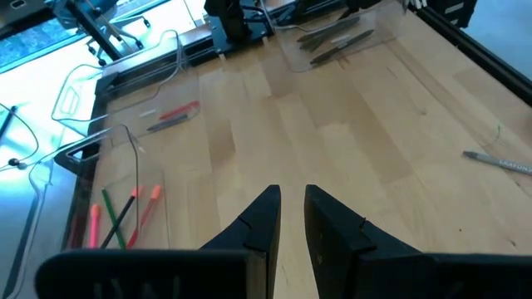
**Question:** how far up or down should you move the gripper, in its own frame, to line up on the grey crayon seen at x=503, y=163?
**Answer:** 0.073 metres down.

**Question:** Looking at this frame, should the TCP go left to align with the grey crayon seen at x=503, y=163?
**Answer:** Nope

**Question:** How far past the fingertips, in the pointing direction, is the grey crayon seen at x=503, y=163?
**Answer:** Approx. 0.217 metres.

